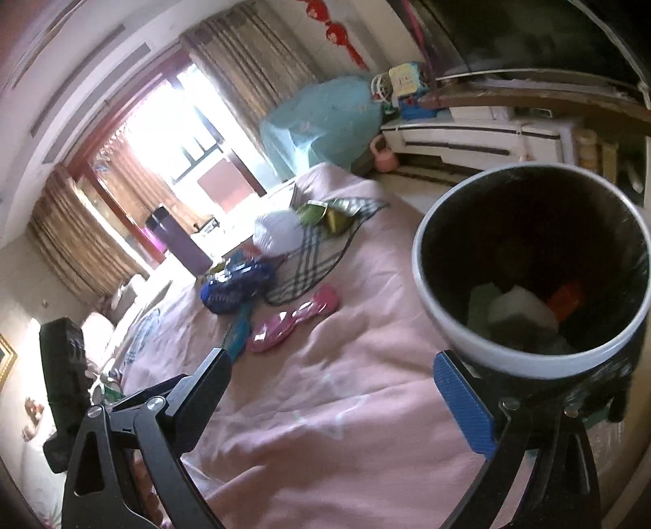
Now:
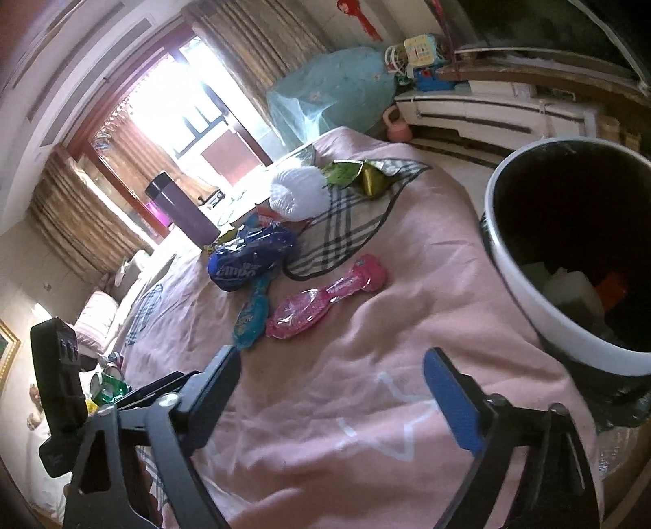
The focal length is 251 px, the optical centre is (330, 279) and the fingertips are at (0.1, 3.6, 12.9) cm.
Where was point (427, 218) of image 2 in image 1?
[373, 253]
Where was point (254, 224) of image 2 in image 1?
[239, 258]
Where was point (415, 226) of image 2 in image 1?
[364, 259]
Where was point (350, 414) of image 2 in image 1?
[303, 407]
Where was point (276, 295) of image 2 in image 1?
[256, 318]
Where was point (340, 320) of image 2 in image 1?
[301, 336]
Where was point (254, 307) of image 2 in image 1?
[238, 327]
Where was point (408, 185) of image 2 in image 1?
[364, 224]
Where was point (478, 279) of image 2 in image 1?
[401, 302]
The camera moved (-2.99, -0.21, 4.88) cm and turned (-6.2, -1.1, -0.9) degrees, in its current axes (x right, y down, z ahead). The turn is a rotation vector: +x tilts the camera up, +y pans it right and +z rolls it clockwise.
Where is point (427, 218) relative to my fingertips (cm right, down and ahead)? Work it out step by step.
Match in image 1: (373, 253)
Lens distortion: too large to triangulate
Estimated depth ≈ 18.4 cm
Right of the camera ≈ 7.6 cm
Down from the camera ≈ -4.8 cm
From the fingertips = (right, down, depth) - fingertips = (7.6, -4.8, 18.4) - (0.1, 3.6, 12.9) = (7.5, -8.4, 5.5) cm
Is that point where the fingertips would close? no
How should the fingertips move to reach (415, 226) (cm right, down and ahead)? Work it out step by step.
Match in image 1: (364, 259)
Lens distortion: too large to triangulate
Estimated depth ≈ 18.9 cm
Right of the camera ≈ 6.8 cm
Down from the camera ≈ -4.3 cm
From the fingertips = (right, down, depth) - fingertips = (6.8, -4.3, 18.9) - (0.1, 3.6, 12.9) = (6.7, -7.9, 6.0) cm
Is that point where the fingertips would close? no
